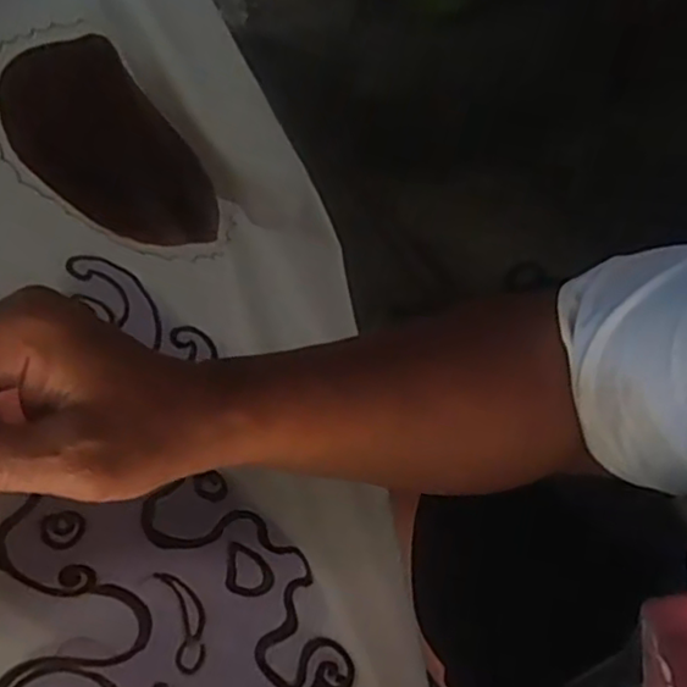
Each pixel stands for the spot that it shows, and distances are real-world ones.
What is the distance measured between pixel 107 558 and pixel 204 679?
74 millimetres

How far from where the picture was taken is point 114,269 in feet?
1.711

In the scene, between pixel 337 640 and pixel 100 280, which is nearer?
pixel 337 640

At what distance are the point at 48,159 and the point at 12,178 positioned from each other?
0.172ft

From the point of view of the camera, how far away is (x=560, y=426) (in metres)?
0.387

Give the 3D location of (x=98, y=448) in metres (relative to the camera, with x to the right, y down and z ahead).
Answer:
(-0.089, 0.039, 0.271)

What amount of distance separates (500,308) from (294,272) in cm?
26.7

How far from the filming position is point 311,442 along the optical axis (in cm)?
34.8

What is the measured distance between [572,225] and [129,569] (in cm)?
134.5

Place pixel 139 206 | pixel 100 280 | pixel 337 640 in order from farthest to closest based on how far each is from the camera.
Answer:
1. pixel 139 206
2. pixel 100 280
3. pixel 337 640

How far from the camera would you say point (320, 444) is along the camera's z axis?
35.1 cm

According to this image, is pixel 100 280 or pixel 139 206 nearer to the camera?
pixel 100 280

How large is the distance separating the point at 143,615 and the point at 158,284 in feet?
0.851

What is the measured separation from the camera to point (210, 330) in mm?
538

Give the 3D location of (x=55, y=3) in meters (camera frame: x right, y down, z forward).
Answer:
(-0.245, -0.284, 0.650)

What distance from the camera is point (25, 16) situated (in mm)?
624

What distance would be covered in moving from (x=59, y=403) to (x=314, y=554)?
7.50 inches

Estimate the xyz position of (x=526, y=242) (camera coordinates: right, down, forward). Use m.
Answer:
(0.355, -0.194, 1.540)

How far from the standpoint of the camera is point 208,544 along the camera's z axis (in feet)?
1.270

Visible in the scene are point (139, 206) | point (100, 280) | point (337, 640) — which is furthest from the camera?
point (139, 206)

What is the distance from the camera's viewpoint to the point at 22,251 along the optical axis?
0.487 m

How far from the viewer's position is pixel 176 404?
0.978 feet
